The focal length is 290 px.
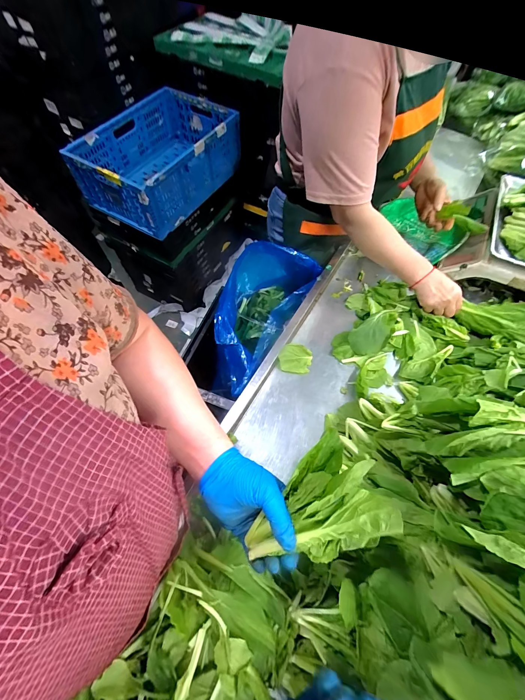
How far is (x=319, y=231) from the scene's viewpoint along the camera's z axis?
2.354 feet

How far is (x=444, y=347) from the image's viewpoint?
63.9cm

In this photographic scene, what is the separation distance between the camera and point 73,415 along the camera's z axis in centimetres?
20.4

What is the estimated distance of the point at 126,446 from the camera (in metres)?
0.24

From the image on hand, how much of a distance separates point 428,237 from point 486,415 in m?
0.62

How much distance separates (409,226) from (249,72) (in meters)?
0.87

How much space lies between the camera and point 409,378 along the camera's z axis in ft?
1.96

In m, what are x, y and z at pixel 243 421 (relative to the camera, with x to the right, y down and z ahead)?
(-0.038, 0.141, 0.562)

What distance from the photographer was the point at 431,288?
0.63m

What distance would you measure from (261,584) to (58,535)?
0.31 metres

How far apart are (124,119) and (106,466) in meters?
1.46

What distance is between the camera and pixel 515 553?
0.858ft

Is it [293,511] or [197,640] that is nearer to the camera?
[293,511]

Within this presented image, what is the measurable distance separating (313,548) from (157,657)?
0.27 meters

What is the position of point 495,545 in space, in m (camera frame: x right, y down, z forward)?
(0.223, 0.186, 0.273)

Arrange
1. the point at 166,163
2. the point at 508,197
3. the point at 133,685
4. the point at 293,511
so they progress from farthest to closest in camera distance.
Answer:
the point at 166,163 → the point at 508,197 → the point at 133,685 → the point at 293,511

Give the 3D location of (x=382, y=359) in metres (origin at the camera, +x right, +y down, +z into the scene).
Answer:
(0.263, 0.022, 0.626)

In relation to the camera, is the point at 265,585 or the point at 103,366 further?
the point at 265,585

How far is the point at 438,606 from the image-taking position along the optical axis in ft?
1.05

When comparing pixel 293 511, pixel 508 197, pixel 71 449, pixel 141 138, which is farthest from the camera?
pixel 141 138

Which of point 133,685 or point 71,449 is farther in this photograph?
point 133,685

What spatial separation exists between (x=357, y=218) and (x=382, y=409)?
15.03 inches

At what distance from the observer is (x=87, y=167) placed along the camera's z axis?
1006 millimetres
